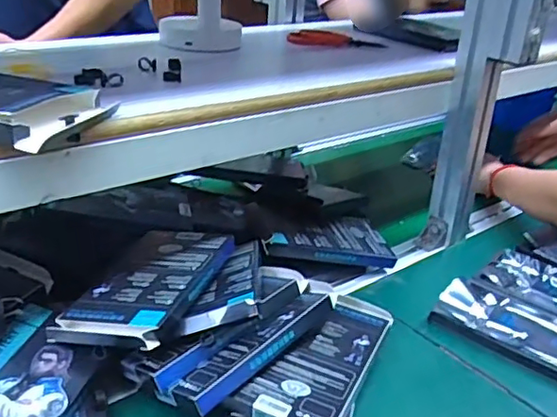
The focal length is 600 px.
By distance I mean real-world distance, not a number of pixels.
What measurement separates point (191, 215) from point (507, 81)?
963 mm

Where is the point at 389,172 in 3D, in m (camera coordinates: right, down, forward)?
(0.280, -0.092, 1.504)

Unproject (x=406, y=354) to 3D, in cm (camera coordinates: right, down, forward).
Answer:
(12.6, 14.3, 58.4)

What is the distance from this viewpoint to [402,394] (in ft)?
1.77

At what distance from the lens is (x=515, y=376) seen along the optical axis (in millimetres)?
571

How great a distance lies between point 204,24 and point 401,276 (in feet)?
1.26

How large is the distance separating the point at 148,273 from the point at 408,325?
0.907ft

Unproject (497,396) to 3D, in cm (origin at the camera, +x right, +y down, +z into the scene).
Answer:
(20.2, 17.4, 55.1)

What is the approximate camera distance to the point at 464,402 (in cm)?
54.6

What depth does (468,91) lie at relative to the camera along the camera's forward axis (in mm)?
709

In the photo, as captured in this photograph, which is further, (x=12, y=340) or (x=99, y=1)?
(x=99, y=1)

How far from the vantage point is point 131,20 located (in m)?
1.15

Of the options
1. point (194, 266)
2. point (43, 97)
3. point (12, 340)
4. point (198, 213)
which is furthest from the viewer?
point (198, 213)

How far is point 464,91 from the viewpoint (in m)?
0.71

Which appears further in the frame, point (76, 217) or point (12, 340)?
point (76, 217)

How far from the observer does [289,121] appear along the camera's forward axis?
0.57m

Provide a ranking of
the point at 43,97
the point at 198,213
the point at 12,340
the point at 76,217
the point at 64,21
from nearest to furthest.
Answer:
the point at 43,97, the point at 12,340, the point at 76,217, the point at 198,213, the point at 64,21

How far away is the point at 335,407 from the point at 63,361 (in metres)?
0.22

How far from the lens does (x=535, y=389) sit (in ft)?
1.83

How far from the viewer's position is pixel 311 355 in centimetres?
52.8

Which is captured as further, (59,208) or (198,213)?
(198,213)

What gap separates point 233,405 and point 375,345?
0.14 metres

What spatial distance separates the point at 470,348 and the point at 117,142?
1.299 feet
